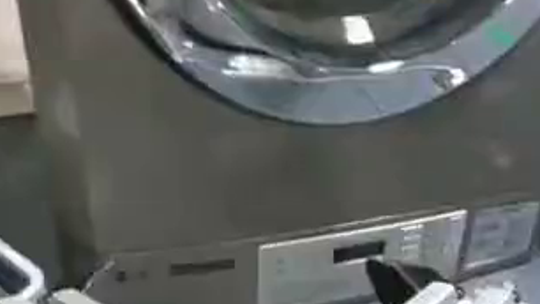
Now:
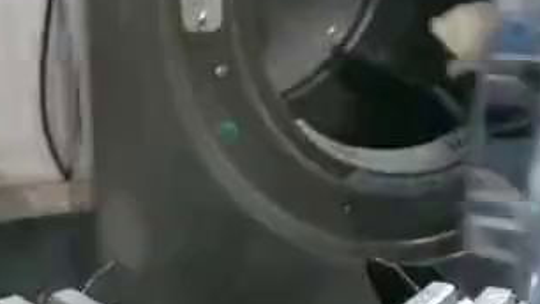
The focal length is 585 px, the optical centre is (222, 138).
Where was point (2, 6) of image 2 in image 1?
out of view
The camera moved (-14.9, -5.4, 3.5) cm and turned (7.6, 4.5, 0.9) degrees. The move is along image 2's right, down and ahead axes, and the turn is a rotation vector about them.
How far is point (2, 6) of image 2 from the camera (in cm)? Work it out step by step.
In image 1: out of view, so can't triangulate
Depth ≈ 134.0 cm
